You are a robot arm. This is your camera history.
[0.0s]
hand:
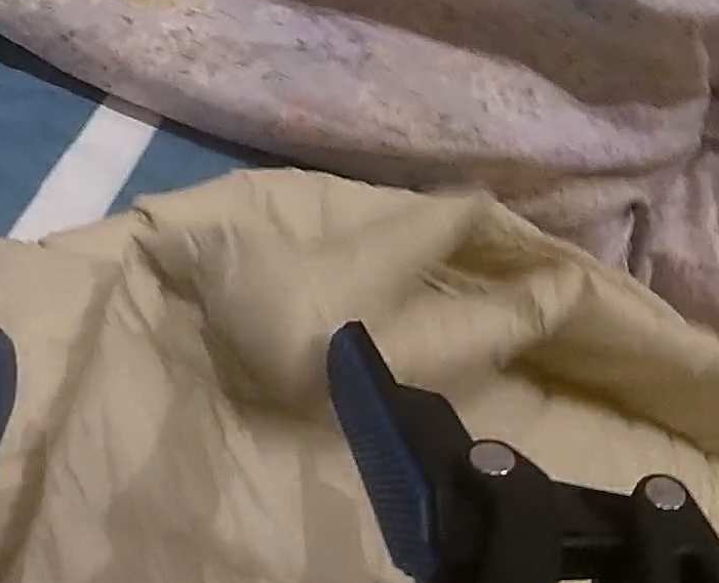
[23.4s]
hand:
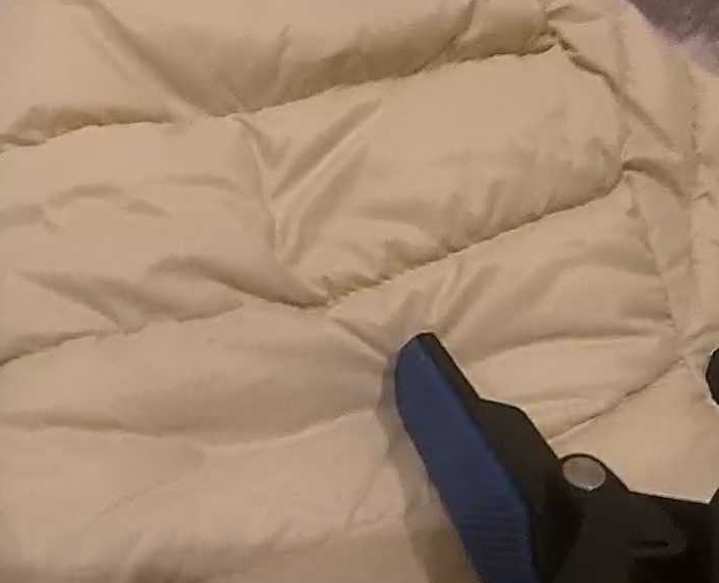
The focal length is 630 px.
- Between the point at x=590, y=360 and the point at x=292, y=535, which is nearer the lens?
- the point at x=292, y=535
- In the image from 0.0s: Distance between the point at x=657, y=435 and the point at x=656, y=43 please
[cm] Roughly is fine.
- approximately 18 centimetres
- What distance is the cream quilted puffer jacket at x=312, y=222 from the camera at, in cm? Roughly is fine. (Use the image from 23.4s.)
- approximately 12 centimetres
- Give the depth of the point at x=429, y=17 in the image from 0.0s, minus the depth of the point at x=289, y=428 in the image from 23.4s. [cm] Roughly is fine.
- 15 centimetres
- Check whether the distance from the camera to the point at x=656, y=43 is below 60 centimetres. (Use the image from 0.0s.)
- yep
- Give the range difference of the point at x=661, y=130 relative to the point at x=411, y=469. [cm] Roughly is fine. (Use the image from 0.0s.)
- approximately 21 centimetres
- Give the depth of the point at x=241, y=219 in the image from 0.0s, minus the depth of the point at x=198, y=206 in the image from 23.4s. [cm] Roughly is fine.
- 11 centimetres
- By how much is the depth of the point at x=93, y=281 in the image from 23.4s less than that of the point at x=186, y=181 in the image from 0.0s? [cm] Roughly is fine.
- 16 centimetres
